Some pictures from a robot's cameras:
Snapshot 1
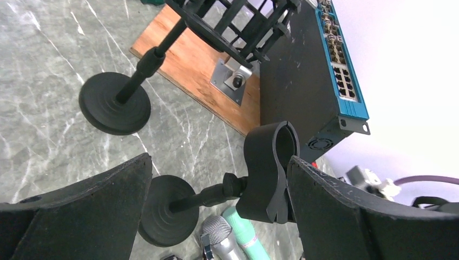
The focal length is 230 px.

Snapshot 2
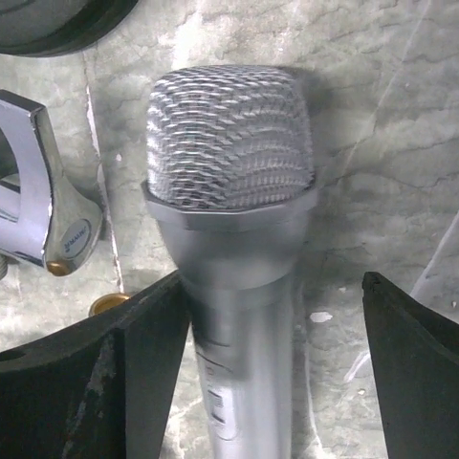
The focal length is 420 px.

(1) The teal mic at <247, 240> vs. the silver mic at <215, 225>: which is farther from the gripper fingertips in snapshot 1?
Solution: teal mic
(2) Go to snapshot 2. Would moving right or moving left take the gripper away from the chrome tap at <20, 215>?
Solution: right
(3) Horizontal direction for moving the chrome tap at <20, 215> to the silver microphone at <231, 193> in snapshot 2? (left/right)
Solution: right
